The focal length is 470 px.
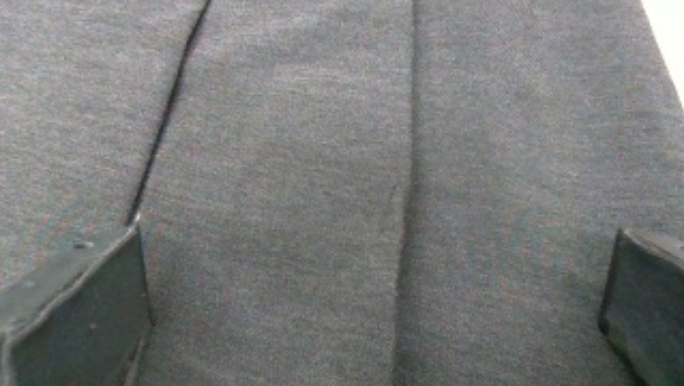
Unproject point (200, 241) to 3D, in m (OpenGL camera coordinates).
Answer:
(-0.029, -0.010, -0.095)

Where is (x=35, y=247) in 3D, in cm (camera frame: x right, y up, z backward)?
(-6.2, -1.1, -9.2)

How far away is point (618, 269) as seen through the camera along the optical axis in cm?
8.6

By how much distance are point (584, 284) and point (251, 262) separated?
6.8 centimetres

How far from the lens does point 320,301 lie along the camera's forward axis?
9.1 centimetres

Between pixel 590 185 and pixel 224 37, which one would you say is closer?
pixel 590 185

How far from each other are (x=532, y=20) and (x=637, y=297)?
103 mm

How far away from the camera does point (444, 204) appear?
10.4 centimetres

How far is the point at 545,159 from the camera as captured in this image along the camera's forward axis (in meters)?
0.11

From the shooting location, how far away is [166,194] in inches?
3.90

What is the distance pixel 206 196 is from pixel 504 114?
0.254 feet

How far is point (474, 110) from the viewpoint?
123 millimetres

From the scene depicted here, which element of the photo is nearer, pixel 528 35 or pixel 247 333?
pixel 247 333

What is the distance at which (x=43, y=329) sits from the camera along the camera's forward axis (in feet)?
0.19

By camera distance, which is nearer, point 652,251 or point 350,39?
point 652,251

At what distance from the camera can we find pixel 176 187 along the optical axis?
0.10 m

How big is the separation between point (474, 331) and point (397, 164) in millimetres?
40

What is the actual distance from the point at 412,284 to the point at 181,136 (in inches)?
2.45

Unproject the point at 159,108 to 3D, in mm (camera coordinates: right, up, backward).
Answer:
(-44, 21, -113)

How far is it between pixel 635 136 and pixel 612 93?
0.02 meters

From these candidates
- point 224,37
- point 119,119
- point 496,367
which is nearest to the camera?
point 496,367

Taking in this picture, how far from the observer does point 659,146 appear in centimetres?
10.7

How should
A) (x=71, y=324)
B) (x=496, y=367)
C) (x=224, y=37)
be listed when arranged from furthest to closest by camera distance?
1. (x=224, y=37)
2. (x=496, y=367)
3. (x=71, y=324)
